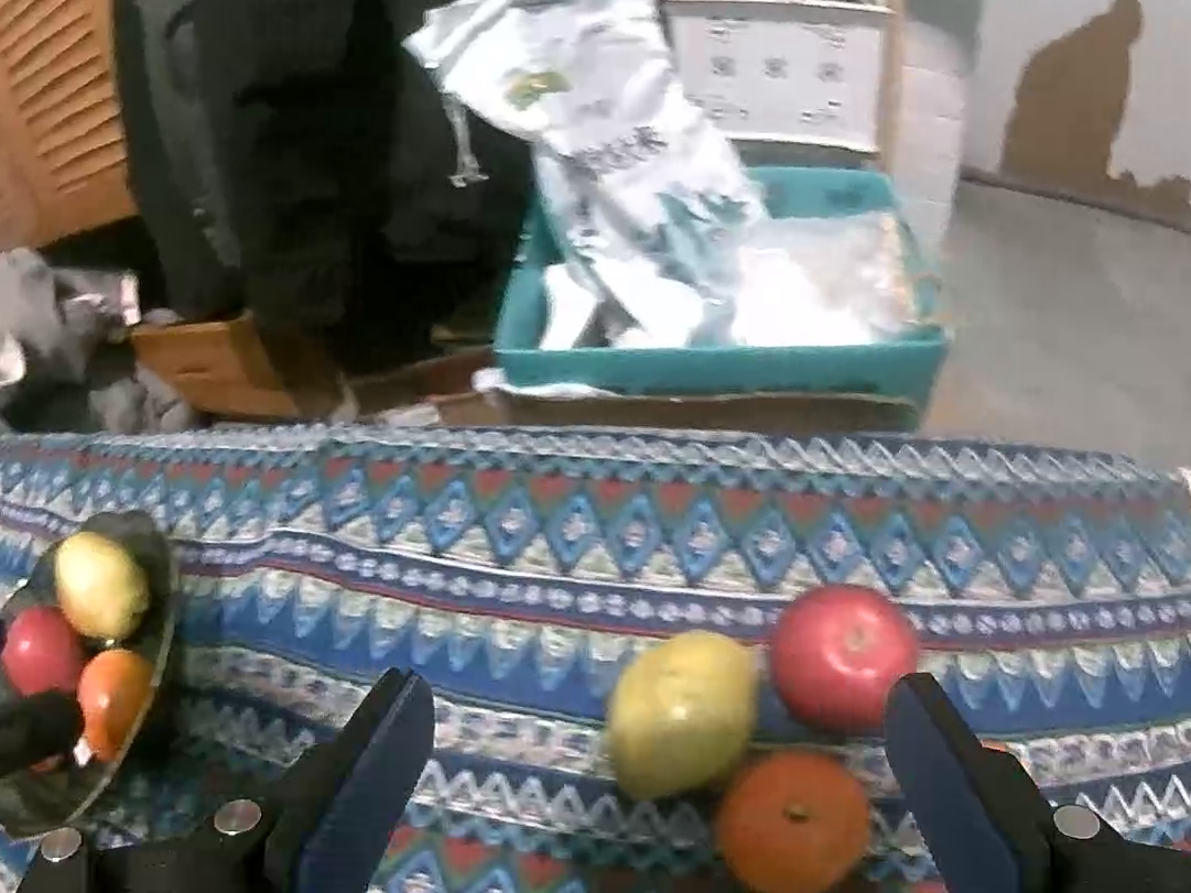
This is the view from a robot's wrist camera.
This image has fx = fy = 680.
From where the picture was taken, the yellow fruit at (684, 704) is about 27 centimetres away.
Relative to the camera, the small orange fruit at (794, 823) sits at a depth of 24 centimetres.
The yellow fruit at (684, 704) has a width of 7 centimetres.
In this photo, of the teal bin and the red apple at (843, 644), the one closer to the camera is the red apple.
